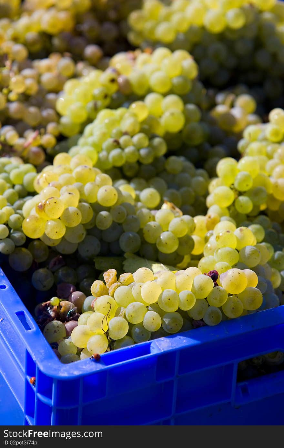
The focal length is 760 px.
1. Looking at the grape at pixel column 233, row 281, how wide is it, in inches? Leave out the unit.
0.7
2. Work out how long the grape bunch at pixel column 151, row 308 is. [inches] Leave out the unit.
5.3
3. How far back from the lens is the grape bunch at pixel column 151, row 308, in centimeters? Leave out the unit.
47.2
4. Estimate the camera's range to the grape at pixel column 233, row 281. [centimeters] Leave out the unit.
47.2
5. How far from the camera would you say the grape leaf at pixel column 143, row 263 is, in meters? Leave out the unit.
0.536
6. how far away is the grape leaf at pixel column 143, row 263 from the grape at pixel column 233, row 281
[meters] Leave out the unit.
0.085
